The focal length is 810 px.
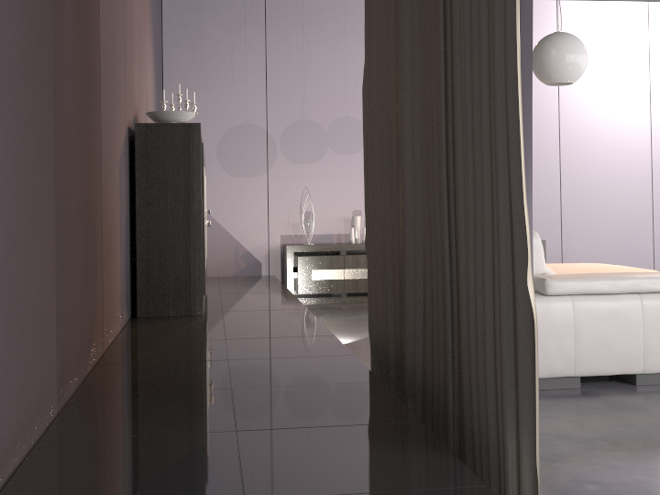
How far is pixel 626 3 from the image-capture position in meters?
8.36

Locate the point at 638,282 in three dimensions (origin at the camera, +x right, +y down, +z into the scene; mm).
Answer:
(1485, 168, 3961)

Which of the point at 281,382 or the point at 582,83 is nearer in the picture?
the point at 281,382

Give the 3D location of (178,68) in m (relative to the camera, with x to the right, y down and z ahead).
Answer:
(-1.47, -1.73, 7.73)

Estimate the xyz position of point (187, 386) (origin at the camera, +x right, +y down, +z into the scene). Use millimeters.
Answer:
(-471, 457, 2705)

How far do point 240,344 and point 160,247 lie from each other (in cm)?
117

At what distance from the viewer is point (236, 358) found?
3.20m

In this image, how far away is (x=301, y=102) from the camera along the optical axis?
7914 millimetres

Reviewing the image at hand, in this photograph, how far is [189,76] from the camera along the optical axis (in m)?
7.75

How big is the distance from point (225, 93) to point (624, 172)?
4.18 m

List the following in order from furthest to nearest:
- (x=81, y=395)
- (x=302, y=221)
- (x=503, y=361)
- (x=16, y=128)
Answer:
(x=302, y=221)
(x=81, y=395)
(x=503, y=361)
(x=16, y=128)

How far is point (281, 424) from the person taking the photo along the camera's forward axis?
2208 mm

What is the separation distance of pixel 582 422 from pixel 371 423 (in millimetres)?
1489

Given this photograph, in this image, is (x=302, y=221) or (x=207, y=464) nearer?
(x=207, y=464)

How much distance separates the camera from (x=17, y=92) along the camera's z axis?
1.88 metres

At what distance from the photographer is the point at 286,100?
25.9 ft

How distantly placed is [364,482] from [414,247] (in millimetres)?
1303

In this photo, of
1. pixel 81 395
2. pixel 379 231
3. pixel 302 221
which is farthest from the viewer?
pixel 302 221

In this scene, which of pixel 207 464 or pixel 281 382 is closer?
pixel 207 464

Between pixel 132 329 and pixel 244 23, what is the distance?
180 inches

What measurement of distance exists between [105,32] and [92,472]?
88.9 inches

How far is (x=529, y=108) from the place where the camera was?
7.39 feet

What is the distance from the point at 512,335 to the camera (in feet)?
6.48
